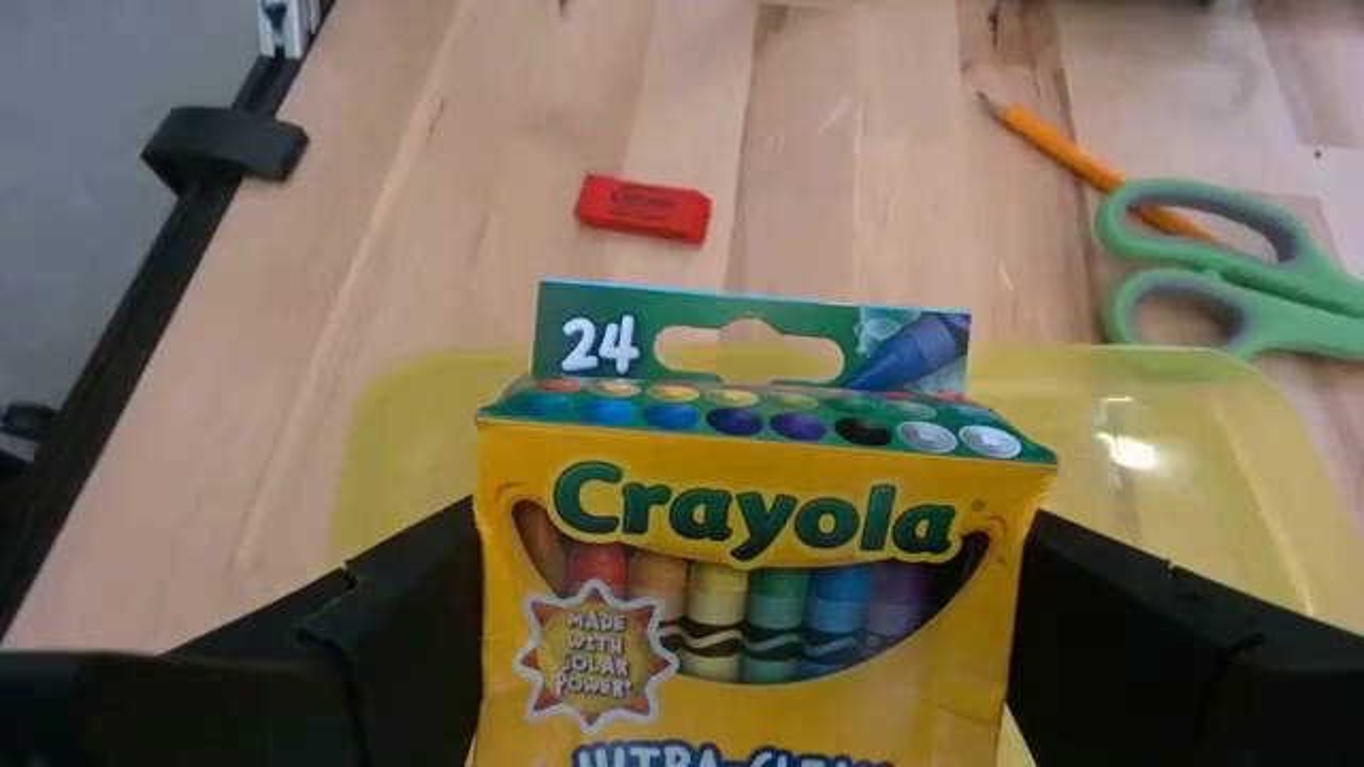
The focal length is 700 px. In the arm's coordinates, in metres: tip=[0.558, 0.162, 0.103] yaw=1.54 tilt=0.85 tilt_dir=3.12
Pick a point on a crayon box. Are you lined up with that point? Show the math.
Crayon box: pixel (757, 544)
Spot straight below the gripper: (739, 507)
Error right in the picture ≈ 0.000 m
Error up in the picture ≈ -0.011 m
Picture right, in the arm's axes = (cos(yaw), sin(yaw)) = (cos(1.54), sin(1.54)) = (0.031, 1.000)
Picture up, in the arm's axes = (-sin(yaw), cos(yaw)) = (-1.000, 0.031)
Move = error right × picture right + error up × picture up = 0.000 × (0.031, 1.000) + (-0.011) × (-1.000, 0.031) = (0.011, 0.000) m
Goal = tip + move = (0.558, 0.162) + (0.011, 0.000) = (0.569, 0.162) m
Distance to move = √(0.011² + 0.000²) = 0.011 m
Lined up (within 0.02 m)? 0.011 < 0.02, so yes
